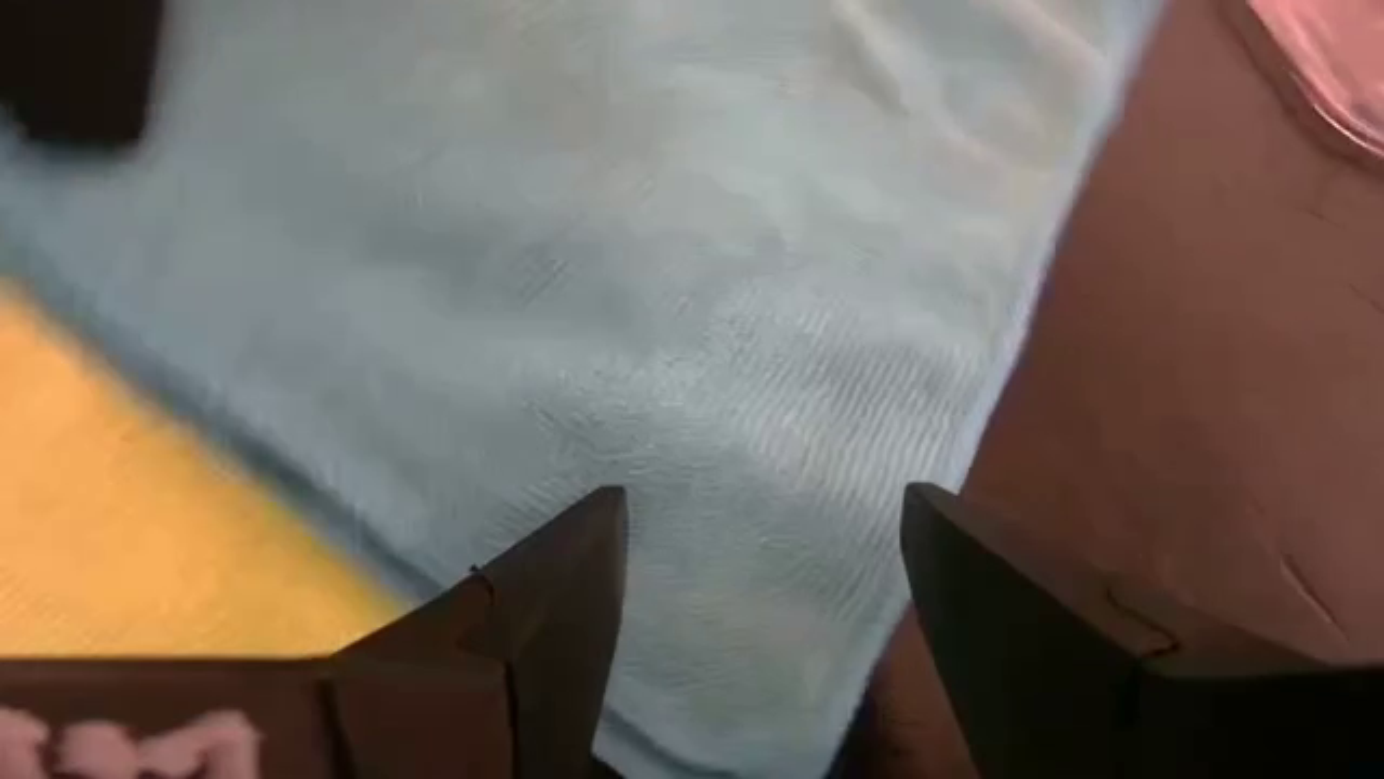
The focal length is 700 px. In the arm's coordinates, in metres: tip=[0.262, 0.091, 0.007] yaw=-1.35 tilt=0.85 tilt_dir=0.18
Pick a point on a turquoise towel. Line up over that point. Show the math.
Turquoise towel: at (647, 282)
Where the gripper would land: (750, 535)
Gap right in the image ~ -0.019 m
Gap up in the image ~ 0.048 m
Image right, in the arm's axes = (cos(yaw), sin(yaw)) = (cos(-1.35), sin(-1.35)) = (0.219, -0.976)
Image up, in the arm's axes = (-sin(yaw), cos(yaw)) = (0.976, 0.219)
Move = gap right * image right + gap up * image up = -0.019 * (0.219, -0.976) + 0.048 * (0.976, 0.219) = (0.043, 0.029) m
New position = tip + move = (0.262, 0.091) + (0.043, 0.029) = (0.305, 0.120) m
Length of the move = sqrt(0.043**2 + 0.029**2) = 0.052 m
Lined up to begin with (within 0.02 m)? 0.052 >= 0.02, so no
